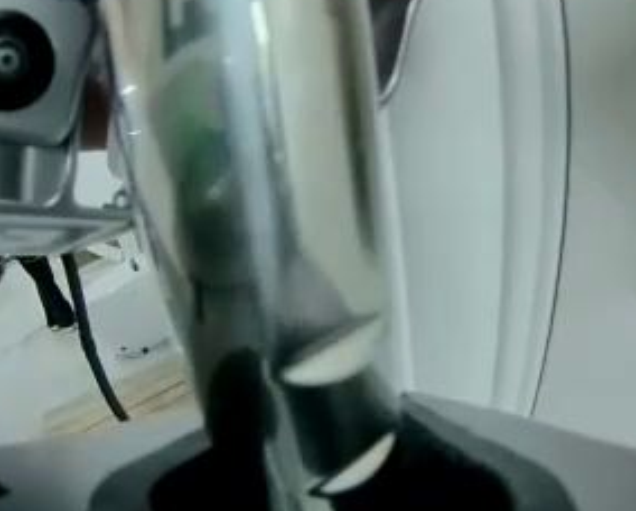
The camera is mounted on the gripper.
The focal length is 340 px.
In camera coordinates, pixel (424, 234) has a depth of 0.20 m.
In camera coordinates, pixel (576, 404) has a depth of 0.17 m.
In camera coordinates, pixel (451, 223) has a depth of 0.18 m.
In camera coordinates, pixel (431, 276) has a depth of 0.21 m.
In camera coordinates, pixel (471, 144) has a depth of 0.15 m.
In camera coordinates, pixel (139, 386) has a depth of 1.66 m.
